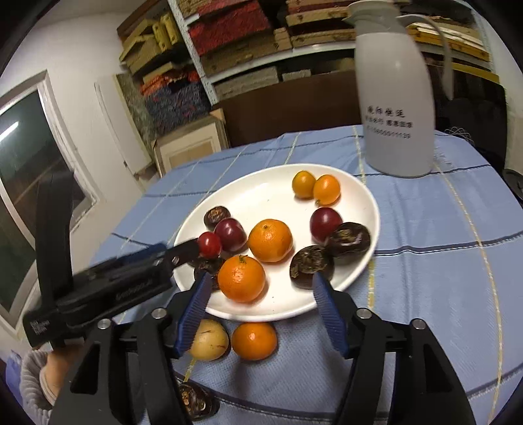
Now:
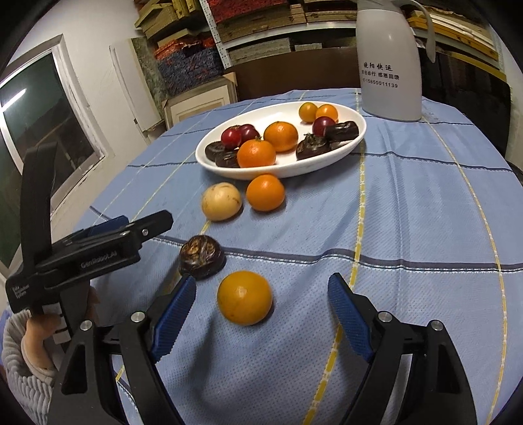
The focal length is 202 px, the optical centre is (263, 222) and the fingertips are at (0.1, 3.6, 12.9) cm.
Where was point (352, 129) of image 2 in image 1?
[363, 244]
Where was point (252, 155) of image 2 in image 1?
[236, 284]
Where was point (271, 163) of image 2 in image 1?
[261, 287]
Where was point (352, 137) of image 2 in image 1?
[361, 253]
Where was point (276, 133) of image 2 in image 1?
[264, 243]
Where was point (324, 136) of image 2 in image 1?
[326, 248]
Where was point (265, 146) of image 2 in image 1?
[251, 274]
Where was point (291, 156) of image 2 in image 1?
[284, 270]
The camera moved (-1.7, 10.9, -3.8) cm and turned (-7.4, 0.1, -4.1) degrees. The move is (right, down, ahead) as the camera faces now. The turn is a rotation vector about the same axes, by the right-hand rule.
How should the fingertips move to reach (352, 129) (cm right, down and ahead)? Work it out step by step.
In image 1: (363, 244)
Lens distortion: too large to triangulate
Estimated depth ≈ 19.4 cm
Right of the camera ≈ 10.1 cm
Down from the camera ≈ -10.6 cm
From the fingertips = (right, down, depth) − fingertips = (10.1, -10.6, 19.4) − (0.1, 3.6, 12.9) = (10.0, -14.2, 6.5) cm
Is that point where the fingertips would close? no
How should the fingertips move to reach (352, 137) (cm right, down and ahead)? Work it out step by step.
In image 1: (361, 253)
Lens distortion: too large to triangulate
Estimated depth ≈ 20.0 cm
Right of the camera ≈ 10.3 cm
Down from the camera ≈ -9.8 cm
From the fingertips = (right, down, depth) − fingertips = (10.3, -9.8, 20.0) − (0.1, 3.6, 12.9) = (10.2, -13.4, 7.1) cm
Is that point where the fingertips would close? no
